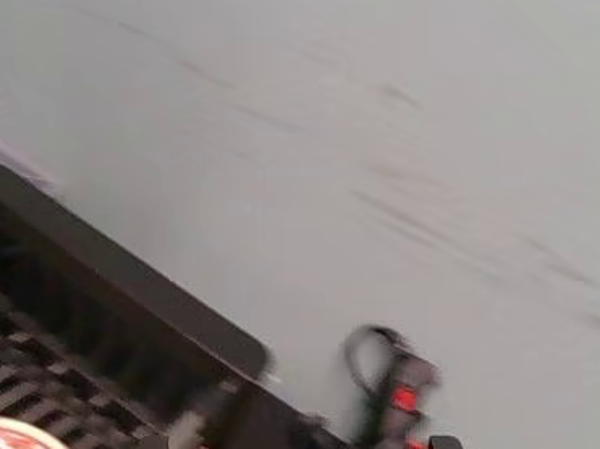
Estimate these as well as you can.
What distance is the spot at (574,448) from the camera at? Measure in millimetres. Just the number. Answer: 362
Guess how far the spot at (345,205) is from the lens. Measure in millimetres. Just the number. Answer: 383
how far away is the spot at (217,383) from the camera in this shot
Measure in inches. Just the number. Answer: 12.4
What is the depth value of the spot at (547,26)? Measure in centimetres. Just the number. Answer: 31.9
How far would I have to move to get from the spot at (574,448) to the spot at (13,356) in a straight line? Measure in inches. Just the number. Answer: 12.9
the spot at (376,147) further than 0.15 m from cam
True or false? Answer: true
